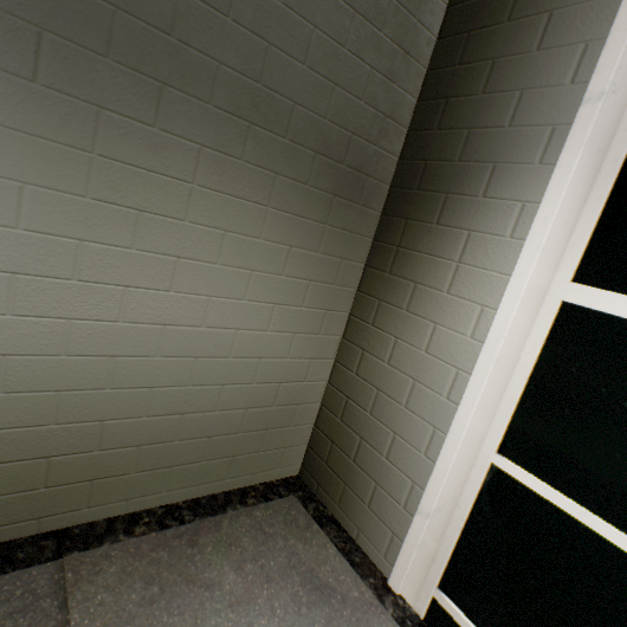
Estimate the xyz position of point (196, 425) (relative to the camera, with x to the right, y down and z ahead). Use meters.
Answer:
(-0.66, 0.62, 2.09)

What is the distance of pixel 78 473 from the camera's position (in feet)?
5.78

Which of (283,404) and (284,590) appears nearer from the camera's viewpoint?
(284,590)

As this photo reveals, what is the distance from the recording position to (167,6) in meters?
1.36

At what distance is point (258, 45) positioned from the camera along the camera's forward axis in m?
1.60

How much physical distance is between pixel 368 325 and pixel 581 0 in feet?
5.82

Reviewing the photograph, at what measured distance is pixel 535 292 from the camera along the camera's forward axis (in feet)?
5.83

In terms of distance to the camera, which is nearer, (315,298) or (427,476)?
(427,476)

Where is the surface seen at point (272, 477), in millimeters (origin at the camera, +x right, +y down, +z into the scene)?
(-290, 1131, 2625)

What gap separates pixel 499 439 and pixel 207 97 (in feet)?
6.81

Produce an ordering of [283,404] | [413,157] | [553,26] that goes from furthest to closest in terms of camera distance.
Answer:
[283,404] → [413,157] → [553,26]

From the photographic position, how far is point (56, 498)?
1.73 metres

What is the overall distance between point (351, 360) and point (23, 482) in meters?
1.82

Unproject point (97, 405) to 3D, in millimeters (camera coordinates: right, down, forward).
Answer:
(-1006, 425, 1704)

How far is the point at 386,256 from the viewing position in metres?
2.34

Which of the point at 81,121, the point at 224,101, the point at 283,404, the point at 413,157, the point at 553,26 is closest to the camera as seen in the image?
the point at 81,121

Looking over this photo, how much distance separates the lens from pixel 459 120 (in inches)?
80.4

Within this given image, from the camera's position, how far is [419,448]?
2.07 m

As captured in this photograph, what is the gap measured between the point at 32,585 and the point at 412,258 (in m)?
2.35

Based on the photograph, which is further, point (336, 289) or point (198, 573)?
point (336, 289)

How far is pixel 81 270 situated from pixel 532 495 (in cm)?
223

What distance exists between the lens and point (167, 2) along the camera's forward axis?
4.44 feet

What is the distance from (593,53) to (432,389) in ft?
5.30
